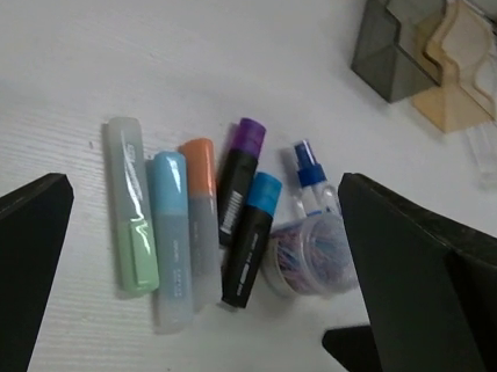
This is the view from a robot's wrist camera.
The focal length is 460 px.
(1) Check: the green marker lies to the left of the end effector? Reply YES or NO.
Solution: YES.
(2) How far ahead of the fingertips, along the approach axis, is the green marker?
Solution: 55 mm.
